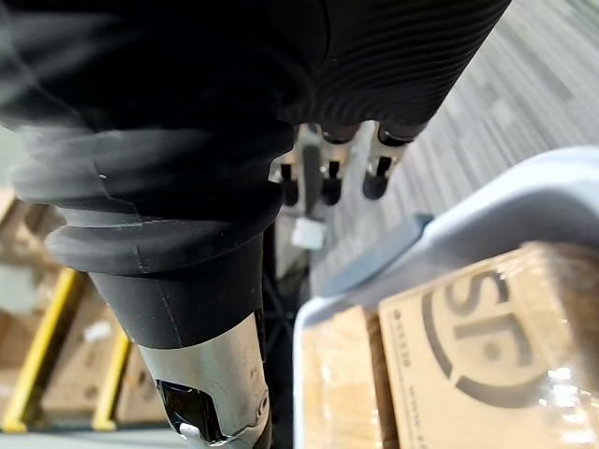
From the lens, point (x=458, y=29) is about 68 millimeters away.
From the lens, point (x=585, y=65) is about 530 millimeters away.
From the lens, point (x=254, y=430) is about 104 millimeters away.
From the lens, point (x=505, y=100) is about 669 millimeters away.
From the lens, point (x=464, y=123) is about 754 millimeters away.
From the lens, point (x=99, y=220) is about 62 millimeters away.
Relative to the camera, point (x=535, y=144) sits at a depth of 603 millimeters.
